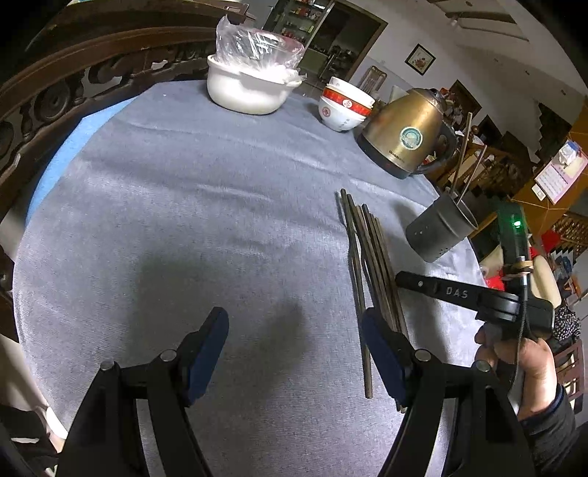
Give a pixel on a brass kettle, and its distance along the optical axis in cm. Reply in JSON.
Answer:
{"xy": [404, 135], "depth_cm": 38.4}

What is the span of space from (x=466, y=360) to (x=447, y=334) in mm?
72

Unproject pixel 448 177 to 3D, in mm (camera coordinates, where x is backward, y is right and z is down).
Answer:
(-2520, 2191, -1060)

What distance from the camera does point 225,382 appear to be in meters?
0.126

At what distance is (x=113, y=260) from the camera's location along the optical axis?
13.1 centimetres

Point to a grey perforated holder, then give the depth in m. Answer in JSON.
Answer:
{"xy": [437, 235], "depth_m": 0.278}

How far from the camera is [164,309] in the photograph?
0.440 ft

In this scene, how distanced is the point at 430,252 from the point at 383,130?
0.286 meters

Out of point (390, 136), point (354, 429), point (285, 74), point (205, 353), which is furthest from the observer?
point (390, 136)

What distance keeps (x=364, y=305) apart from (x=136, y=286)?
7.92 inches

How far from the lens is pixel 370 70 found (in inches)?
120.86

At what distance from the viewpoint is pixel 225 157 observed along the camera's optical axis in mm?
246

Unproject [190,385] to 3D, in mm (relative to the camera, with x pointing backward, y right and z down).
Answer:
(-61, -35, 46)

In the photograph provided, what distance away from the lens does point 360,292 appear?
0.218m

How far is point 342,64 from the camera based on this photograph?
3.306 metres

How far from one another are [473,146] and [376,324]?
3.421 meters

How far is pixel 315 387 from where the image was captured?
0.485 ft

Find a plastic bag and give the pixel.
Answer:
(260, 50)

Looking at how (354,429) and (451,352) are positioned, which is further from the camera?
(451,352)

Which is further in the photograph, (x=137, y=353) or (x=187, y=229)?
(x=187, y=229)
